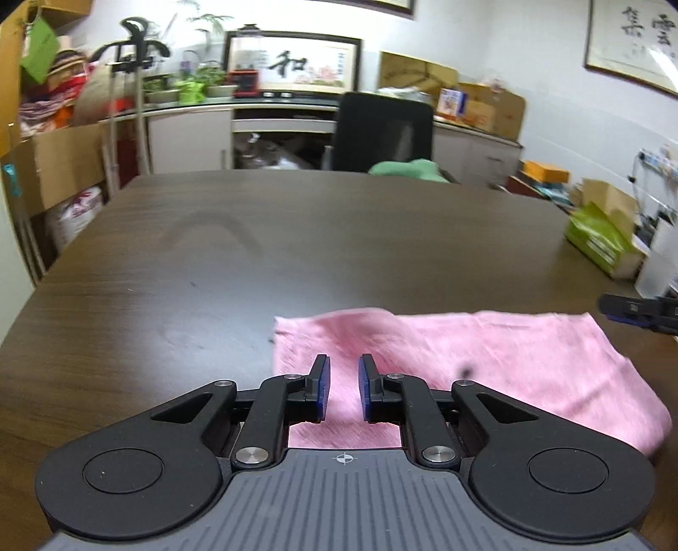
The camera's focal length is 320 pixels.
The depth of pixel x=238, y=153 is 1361 millimetres.
Looking through the camera, pixel x=129, y=174 is about 1228 millimetres away.
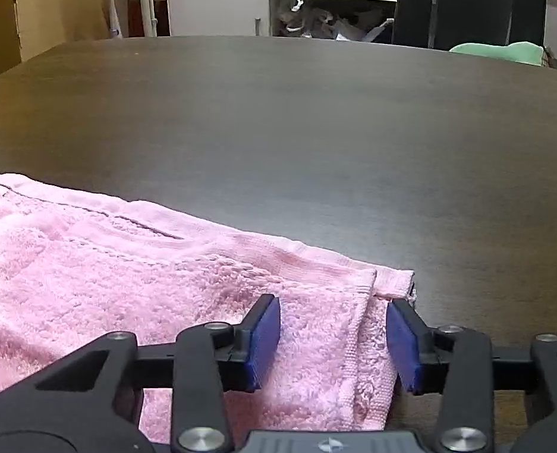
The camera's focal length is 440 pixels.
The depth of pixel x=148, y=32 is 1350 millimetres.
Looking through the camera, pixel x=421, y=349 is about 99 millimetres away.
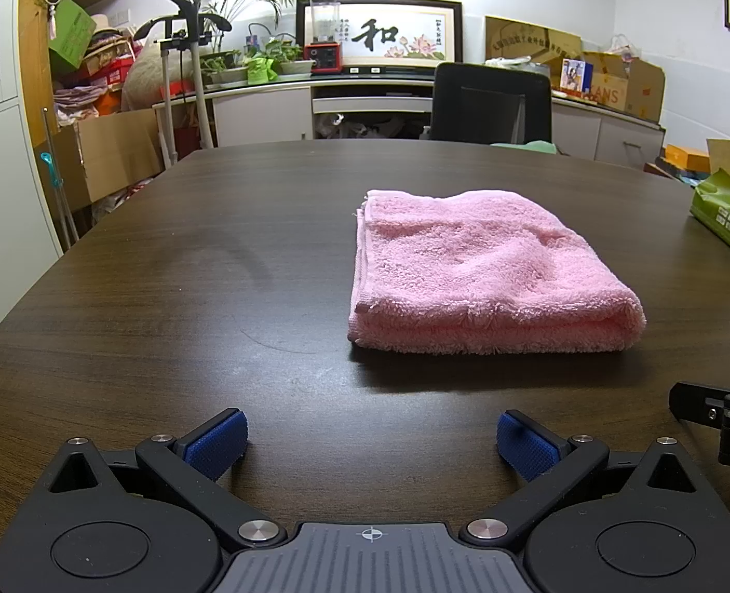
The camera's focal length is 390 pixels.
The depth of pixel x=69, y=226 is 997 millimetres.
Looking through the camera, pixel x=700, y=418 is about 123 millimetres away.
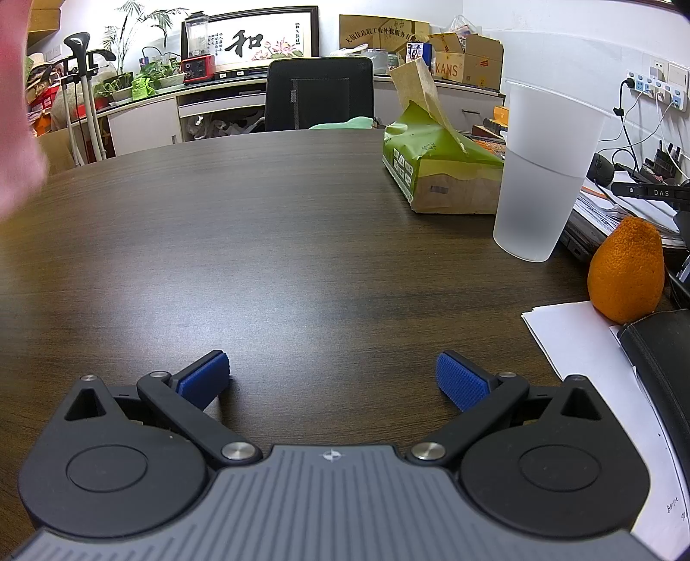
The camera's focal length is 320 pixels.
The depth of pixel x=332, y=381 is 147 millimetres.
Looking through the camera, pixel x=396, y=61 is about 1584 millimetres away.
